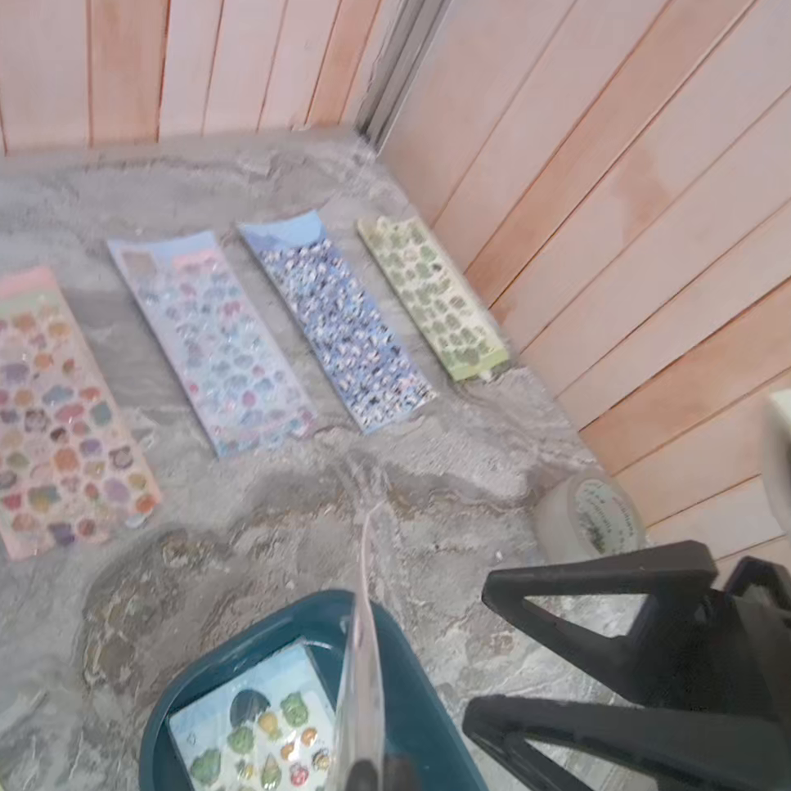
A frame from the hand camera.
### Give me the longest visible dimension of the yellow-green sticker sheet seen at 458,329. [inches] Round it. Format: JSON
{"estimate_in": 8}

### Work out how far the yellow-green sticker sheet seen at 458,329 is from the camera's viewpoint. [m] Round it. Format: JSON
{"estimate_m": 0.58}

